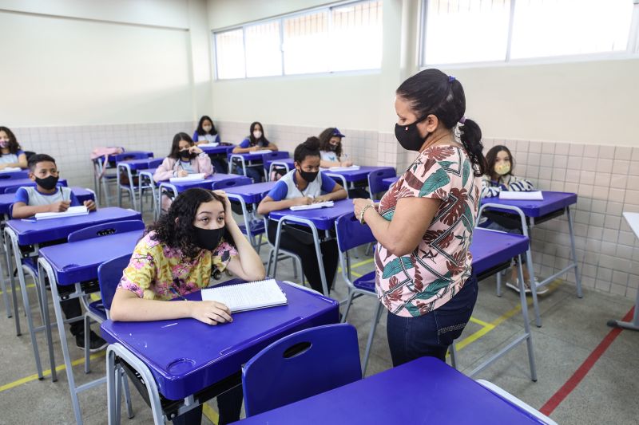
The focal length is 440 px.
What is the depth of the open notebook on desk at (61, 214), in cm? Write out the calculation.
Edges: (34, 216), (88, 209)
Actual size: about 35.0 cm
Size in pixels = sqrt((88 - 34)^2 + (216 - 209)^2) = 54 px
Depth = focal length * actual size / size in pixels = 440 * 35.0 / 54 = 285.2 cm
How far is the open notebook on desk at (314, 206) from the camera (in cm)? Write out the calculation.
Edges: (290, 209), (334, 203)
Actual size: about 30.1 cm
Size in pixels = sqrt((334 - 290)^2 + (209 - 203)^2) = 44 px
Depth = focal length * actual size / size in pixels = 440 * 30.1 / 44 = 301.0 cm
